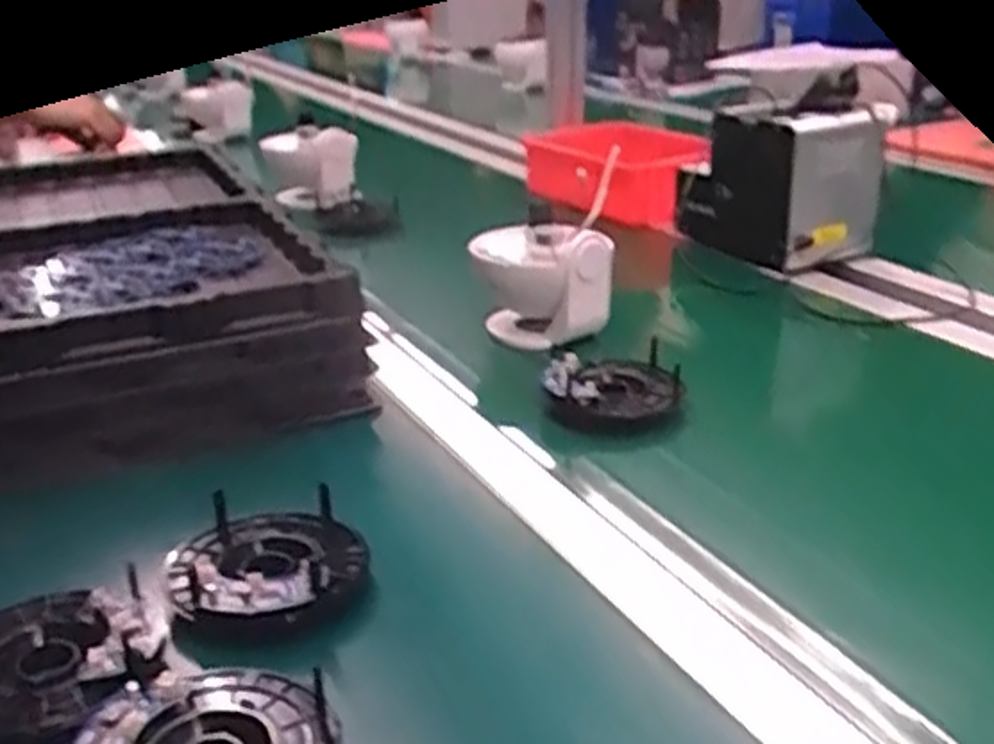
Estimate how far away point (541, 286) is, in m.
0.844
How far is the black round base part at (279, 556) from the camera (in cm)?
53.5
